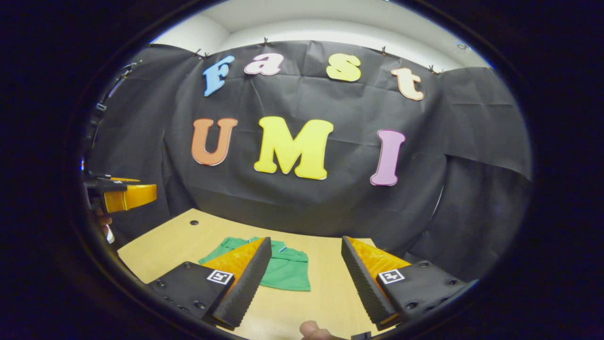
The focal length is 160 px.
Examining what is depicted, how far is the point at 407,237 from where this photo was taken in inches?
27.11

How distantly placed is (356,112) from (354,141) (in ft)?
0.557

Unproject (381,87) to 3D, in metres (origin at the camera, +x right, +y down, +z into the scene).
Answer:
(0.414, -0.524, 0.601)

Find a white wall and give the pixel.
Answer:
(302, 28)

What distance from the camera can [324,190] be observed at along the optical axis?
2.281ft

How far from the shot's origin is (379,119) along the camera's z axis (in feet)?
2.051

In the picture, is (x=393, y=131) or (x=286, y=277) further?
(x=393, y=131)

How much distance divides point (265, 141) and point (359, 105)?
0.501m

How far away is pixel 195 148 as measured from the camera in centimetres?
68.8

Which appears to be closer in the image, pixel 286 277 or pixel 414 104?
pixel 286 277

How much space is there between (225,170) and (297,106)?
0.518 meters

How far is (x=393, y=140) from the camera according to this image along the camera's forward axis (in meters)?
0.613

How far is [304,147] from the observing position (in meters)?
0.677

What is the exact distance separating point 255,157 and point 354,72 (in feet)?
2.435

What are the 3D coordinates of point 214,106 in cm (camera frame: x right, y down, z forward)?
(-49.3, -42.7, 65.4)

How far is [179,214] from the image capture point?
69.4cm

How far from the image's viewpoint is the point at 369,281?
63mm
